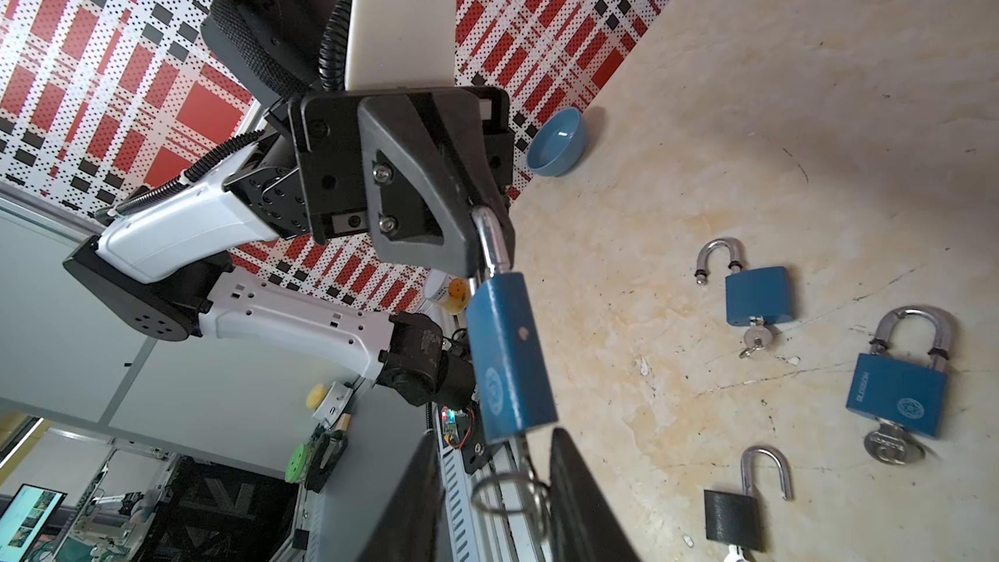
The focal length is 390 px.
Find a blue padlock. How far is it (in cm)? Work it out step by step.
Pixel: (898, 390)
Opposite edges: (882, 461), (916, 305)
Size in pixels = sqrt((916 - 882)^2 + (461 - 305)^2) = 160 px
Real size ≈ 9.2 cm
Distance = focal length * real size / size in pixels = 390 * 9.2 / 160 = 22.4 cm
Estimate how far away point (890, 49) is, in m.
0.335
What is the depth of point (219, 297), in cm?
40.8
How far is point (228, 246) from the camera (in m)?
0.323
